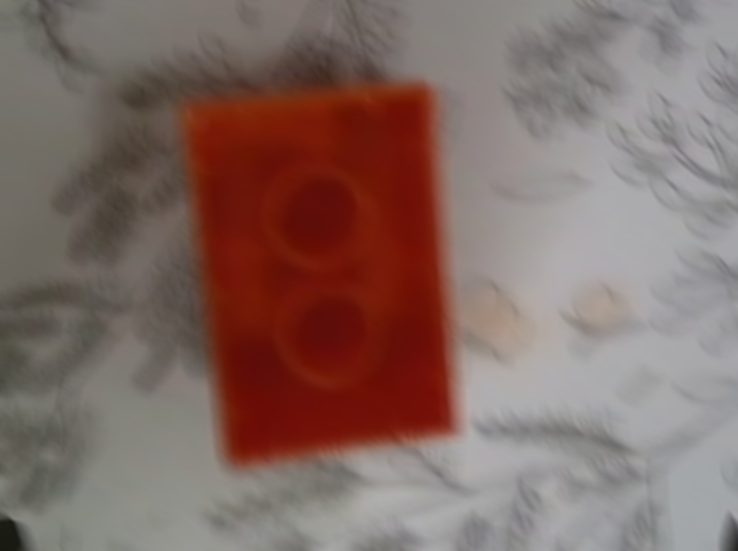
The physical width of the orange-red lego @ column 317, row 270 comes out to 1.2 inches.
